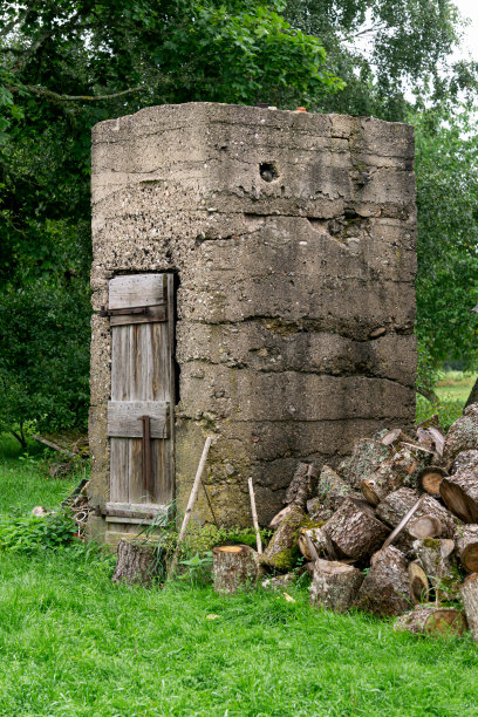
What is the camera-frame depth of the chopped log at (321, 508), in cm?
1283.5
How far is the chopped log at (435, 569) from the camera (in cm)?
1042.3
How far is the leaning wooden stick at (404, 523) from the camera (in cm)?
1134.5
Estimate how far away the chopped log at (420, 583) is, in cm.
1037.7
